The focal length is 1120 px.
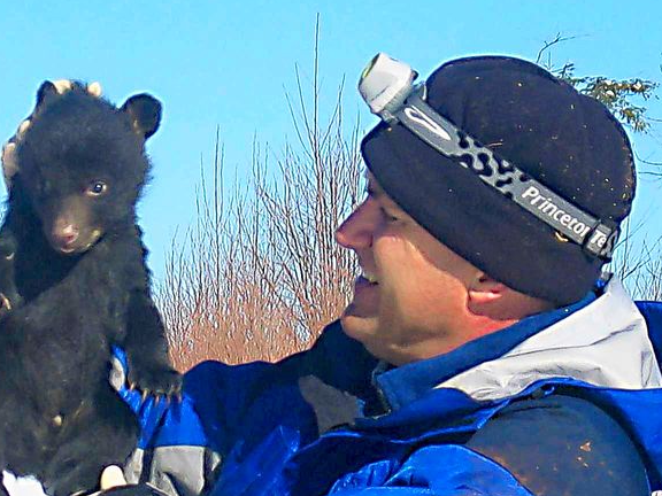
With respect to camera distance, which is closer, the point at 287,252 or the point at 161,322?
the point at 161,322

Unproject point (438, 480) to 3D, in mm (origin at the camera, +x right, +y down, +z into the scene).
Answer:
(156, 337, 1628)

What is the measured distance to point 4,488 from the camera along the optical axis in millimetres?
2699

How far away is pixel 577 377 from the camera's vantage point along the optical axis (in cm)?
188

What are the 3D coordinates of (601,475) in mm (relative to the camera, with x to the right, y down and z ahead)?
(418, 352, 1737)

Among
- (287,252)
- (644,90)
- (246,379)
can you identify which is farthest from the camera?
(644,90)

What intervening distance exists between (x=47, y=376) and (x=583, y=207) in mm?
1430

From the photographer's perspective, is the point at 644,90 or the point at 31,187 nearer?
the point at 31,187

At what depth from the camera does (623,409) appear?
6.08 ft

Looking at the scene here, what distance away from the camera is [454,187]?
196cm

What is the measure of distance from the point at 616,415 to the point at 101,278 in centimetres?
144

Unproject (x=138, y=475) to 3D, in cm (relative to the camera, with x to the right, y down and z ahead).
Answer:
(-45, 53, 260)

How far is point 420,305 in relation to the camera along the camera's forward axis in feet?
6.70

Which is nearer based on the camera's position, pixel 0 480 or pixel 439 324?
pixel 439 324

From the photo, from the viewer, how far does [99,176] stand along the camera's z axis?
278 cm

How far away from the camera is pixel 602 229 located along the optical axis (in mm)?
1981

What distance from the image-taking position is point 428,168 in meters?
1.98

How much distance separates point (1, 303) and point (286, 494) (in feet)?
3.30

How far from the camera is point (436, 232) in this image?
6.54 feet

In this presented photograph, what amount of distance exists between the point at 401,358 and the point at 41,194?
1042 mm

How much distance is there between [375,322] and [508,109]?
0.47 meters

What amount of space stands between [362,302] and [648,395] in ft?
1.85

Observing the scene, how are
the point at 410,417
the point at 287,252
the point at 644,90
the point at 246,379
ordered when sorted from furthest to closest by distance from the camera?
the point at 644,90
the point at 287,252
the point at 246,379
the point at 410,417
